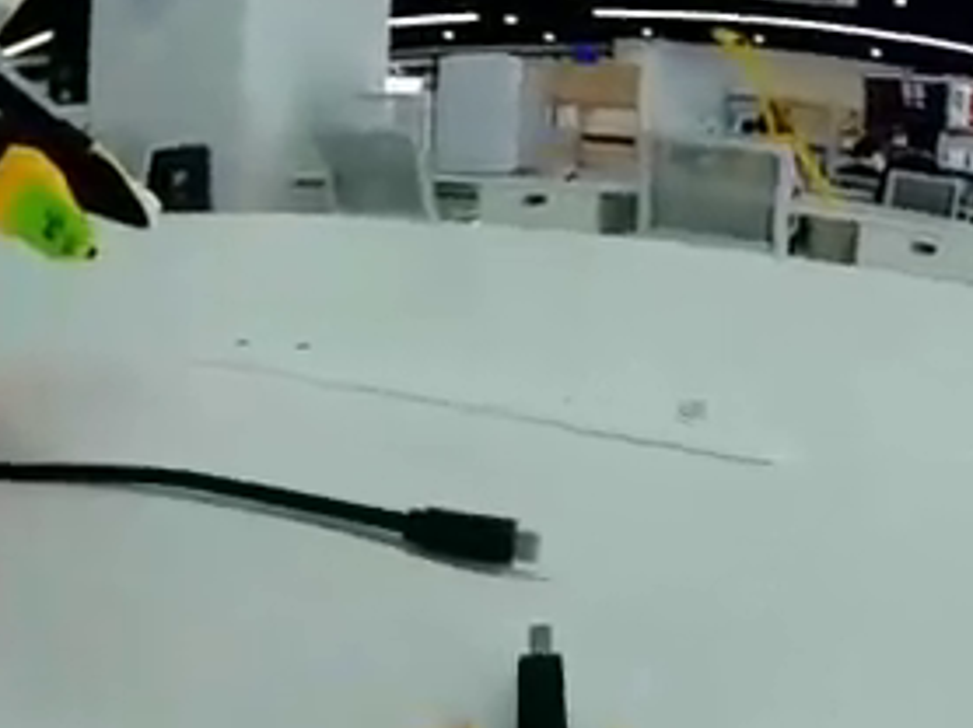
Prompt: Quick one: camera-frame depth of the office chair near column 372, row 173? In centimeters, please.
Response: 230.3 centimeters

